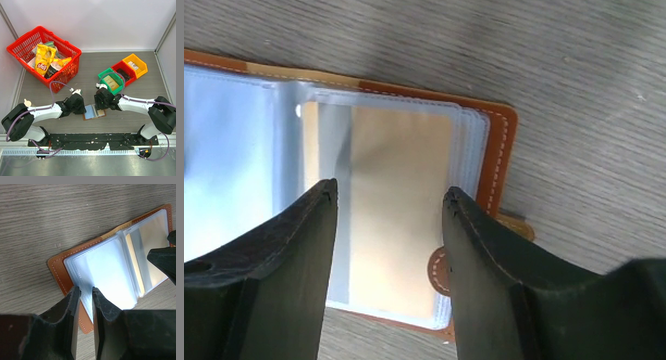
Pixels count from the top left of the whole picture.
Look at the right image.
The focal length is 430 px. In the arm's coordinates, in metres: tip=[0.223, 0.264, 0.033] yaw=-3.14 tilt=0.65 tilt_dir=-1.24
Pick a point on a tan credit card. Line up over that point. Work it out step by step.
Tan credit card: at (399, 155)
Where the gripper would land: (396, 183)
Gap right in the picture ≈ 0.002 m
Gap up in the picture ≈ 0.011 m
Picture right, in the arm's axes = (cos(yaw), sin(yaw)) = (cos(-3.14), sin(-3.14)) = (-1.000, -0.002)
Picture up, in the arm's axes = (-sin(yaw), cos(yaw)) = (0.002, -1.000)
Move = gap right * picture right + gap up * picture up = 0.002 * (-1.000, -0.002) + 0.011 * (0.002, -1.000) = (-0.002, -0.011) m
Goal = tip + move = (0.223, 0.264) + (-0.002, -0.011) = (0.221, 0.253) m
Distance to move = sqrt((-0.002)^2 + (-0.011)^2) = 0.011 m
Lined up to begin with (within 0.02 m)? 0.011 < 0.02, so yes
